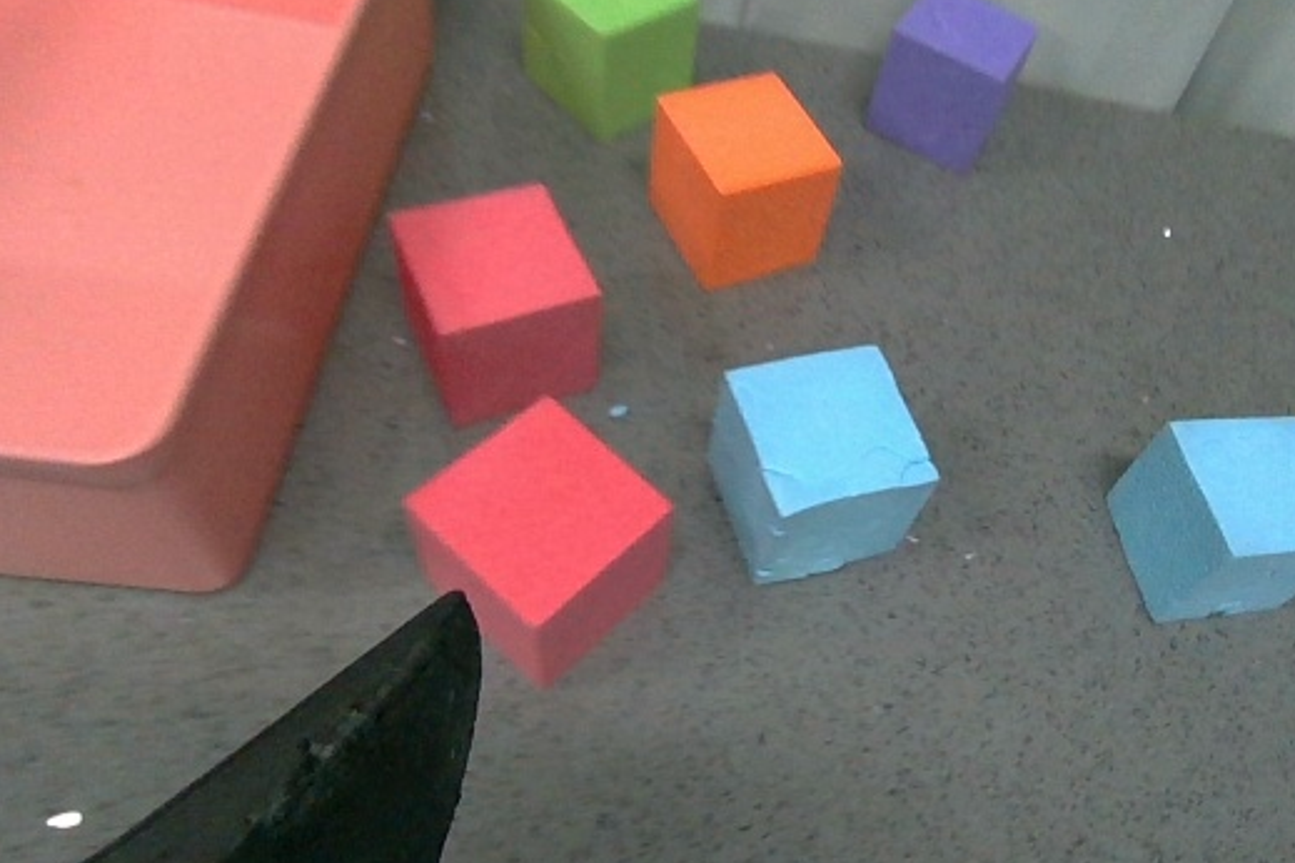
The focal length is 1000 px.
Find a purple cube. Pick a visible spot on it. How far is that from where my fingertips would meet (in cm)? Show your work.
Where the fingertips would meet: pixel (893, 634), depth ≈ 10.2 cm
Purple cube: pixel (956, 51), depth ≈ 48.9 cm
Ahead = object depth − fingertip depth = 48.9 − 10.2 = 38.7 cm
Right of the fingertips ≈ 7.1 cm
Down from the fingertips ≈ -21.7 cm
Distance = √(ahead² + right² + down²) = √(38.7² + 7.1² + (-21.7)²) = 44.9 cm
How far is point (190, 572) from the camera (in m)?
0.312
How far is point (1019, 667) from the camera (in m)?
0.377
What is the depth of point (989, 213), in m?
0.522
